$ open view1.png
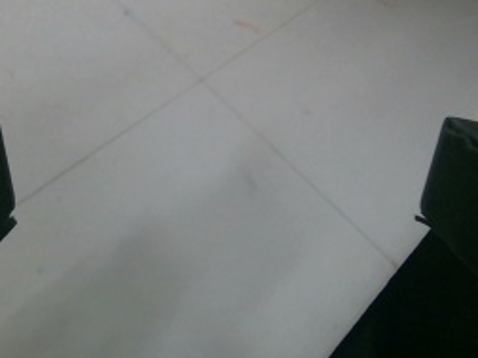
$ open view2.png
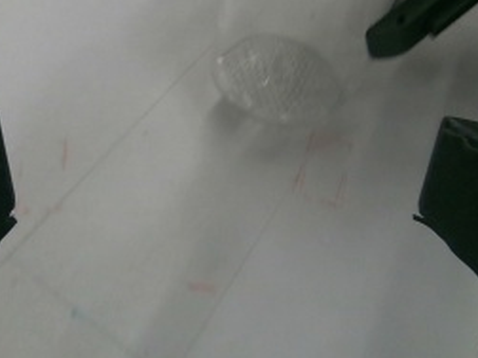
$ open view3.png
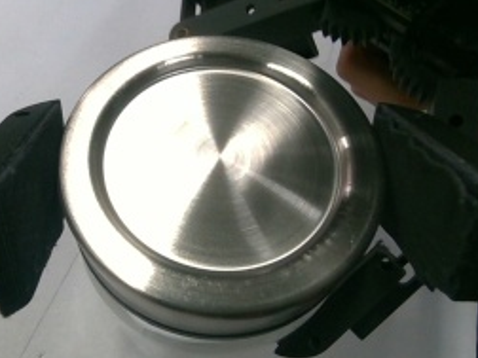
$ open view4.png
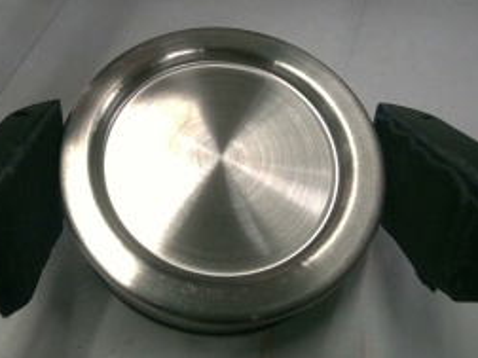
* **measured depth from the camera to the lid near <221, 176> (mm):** 83
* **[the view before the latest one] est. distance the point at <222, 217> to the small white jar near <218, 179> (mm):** 8
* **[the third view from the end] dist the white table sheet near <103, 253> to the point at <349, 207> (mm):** 127
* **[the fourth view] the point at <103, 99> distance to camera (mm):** 85
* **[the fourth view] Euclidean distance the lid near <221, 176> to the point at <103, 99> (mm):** 30
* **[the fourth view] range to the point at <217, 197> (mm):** 82
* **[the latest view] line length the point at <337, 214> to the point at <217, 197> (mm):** 24
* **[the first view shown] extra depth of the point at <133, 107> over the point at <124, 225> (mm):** 21
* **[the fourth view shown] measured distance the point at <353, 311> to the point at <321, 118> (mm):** 46
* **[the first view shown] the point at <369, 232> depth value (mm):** 166
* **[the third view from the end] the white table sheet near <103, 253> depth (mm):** 190
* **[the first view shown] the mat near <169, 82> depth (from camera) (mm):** 173
